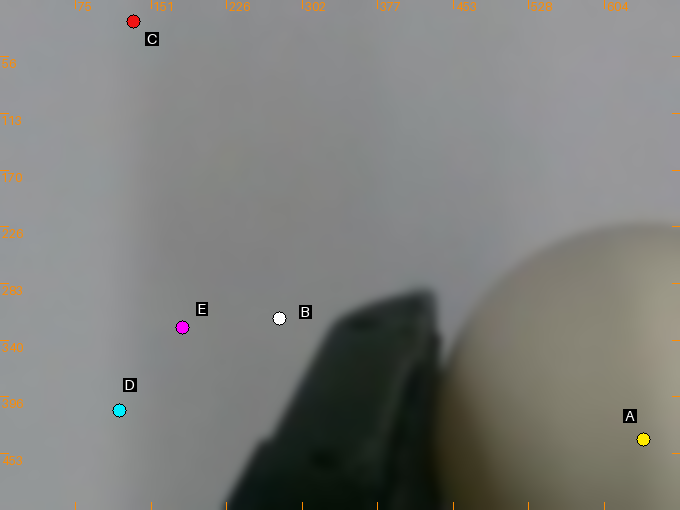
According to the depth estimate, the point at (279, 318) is 31.4cm from the camera.
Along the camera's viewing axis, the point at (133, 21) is 34.3cm out.
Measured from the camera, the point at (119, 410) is 33.1cm away.
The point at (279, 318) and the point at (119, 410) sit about 5.8cm from each other.
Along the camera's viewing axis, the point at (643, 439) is 7.3cm out.
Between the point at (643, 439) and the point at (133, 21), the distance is 29.5cm.
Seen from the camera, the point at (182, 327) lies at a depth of 32.6cm.
